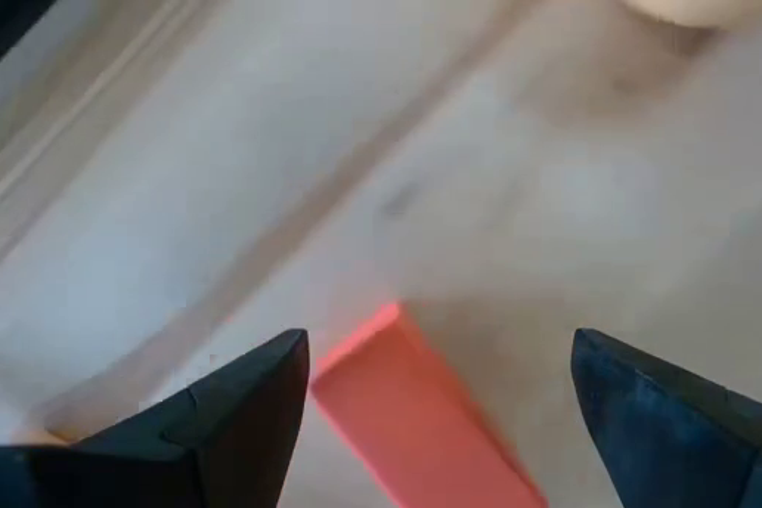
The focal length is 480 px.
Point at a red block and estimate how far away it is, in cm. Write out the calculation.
Position in the image: (390, 393)
Endpoints: (378, 481), (474, 405)
Apparent size = sqrt((474 - 378)^2 + (481 - 405)^2) = 122 px
Actual size ≈ 3.5 cm
Distance from the camera = focal length * actual size / apparent size = 480 * 3.5 / 122 = 13.8 cm
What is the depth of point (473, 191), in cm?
13.8
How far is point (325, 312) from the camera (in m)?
0.140
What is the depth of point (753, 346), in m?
0.143
